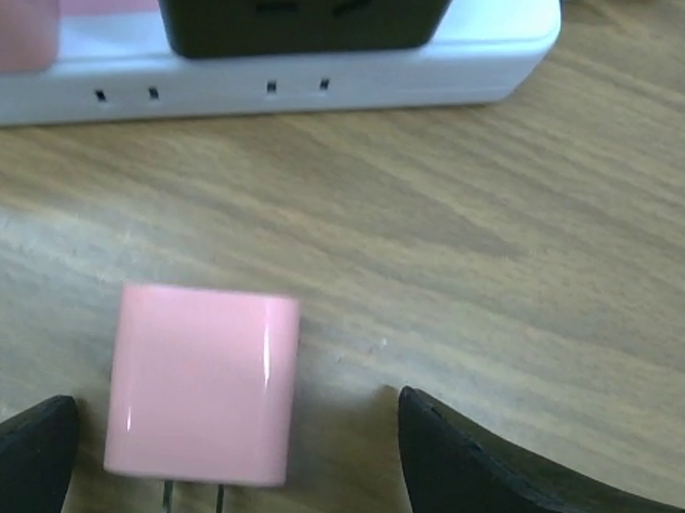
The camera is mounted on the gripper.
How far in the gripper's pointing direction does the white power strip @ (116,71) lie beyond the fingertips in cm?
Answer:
approx. 5.0 cm
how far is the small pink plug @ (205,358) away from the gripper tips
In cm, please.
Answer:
approx. 2.5 cm
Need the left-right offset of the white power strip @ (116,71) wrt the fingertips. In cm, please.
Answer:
left by 2.7 cm
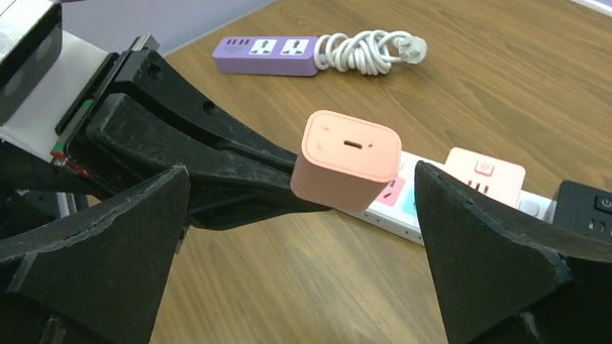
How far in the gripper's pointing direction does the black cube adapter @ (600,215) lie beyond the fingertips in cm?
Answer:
approx. 4.4 cm
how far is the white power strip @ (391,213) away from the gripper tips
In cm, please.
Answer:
approx. 24.0 cm
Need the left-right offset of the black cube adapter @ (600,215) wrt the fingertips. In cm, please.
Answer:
right by 20.4 cm
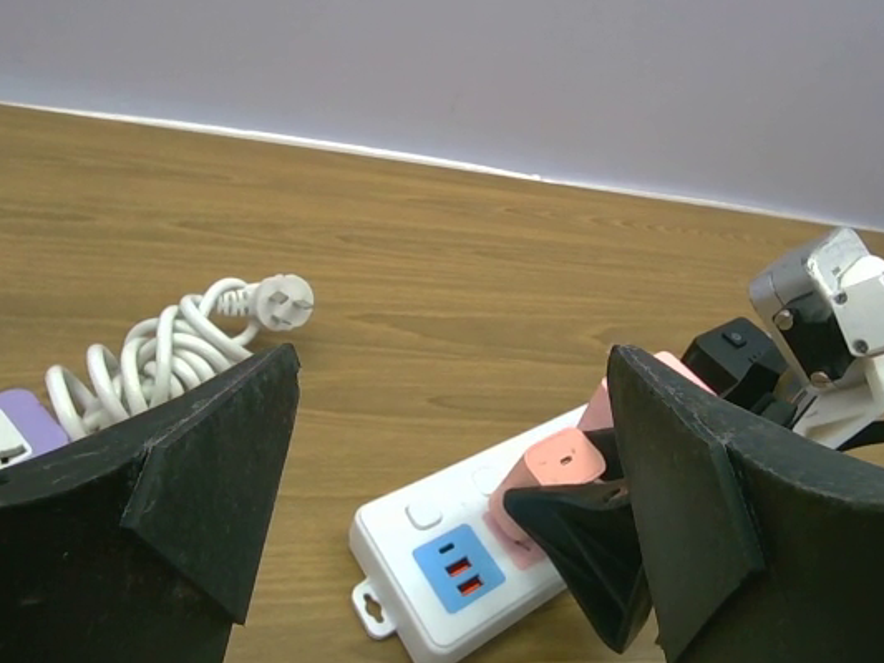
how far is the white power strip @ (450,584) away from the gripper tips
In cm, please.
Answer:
approx. 18.7 cm
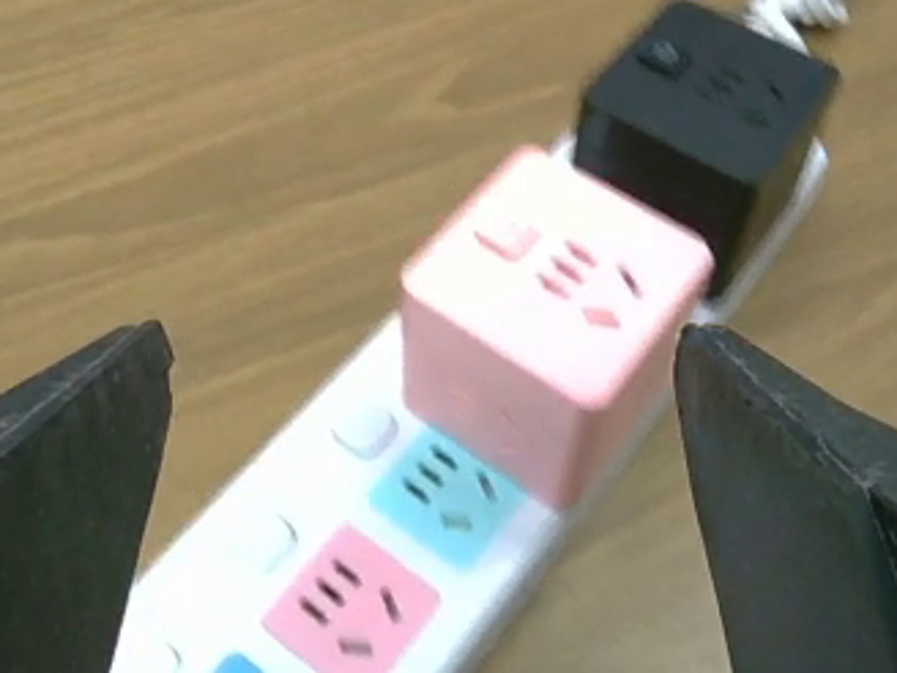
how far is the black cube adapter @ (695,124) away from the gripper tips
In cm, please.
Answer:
approx. 17.1 cm
